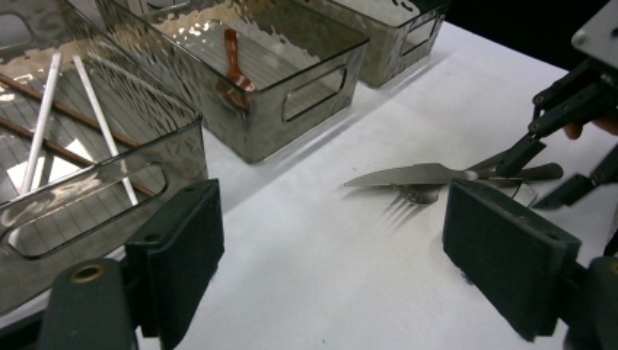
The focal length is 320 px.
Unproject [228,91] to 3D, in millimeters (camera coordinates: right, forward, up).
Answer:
(-61, 239, 64)

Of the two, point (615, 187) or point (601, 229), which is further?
point (615, 187)

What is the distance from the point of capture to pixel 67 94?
31.5cm

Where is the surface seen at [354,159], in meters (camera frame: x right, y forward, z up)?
(0.044, 0.302, 0.015)

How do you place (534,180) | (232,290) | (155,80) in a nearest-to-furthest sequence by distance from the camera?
(232,290), (155,80), (534,180)

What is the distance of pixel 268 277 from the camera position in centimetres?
21.7

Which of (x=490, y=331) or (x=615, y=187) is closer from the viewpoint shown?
(x=490, y=331)

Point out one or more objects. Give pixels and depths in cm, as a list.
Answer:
- fork (407,199): 27.6 cm

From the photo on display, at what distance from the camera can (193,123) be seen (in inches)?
7.78

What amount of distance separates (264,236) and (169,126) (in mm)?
118

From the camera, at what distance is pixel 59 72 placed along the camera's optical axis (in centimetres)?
32.0

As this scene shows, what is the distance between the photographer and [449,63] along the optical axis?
451mm

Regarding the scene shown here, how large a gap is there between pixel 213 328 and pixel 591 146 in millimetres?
434

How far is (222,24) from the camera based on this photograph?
0.45 metres

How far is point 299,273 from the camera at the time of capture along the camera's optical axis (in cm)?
22.2

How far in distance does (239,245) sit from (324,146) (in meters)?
0.13

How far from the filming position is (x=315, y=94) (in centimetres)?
35.9

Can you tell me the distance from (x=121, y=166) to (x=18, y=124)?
0.626ft
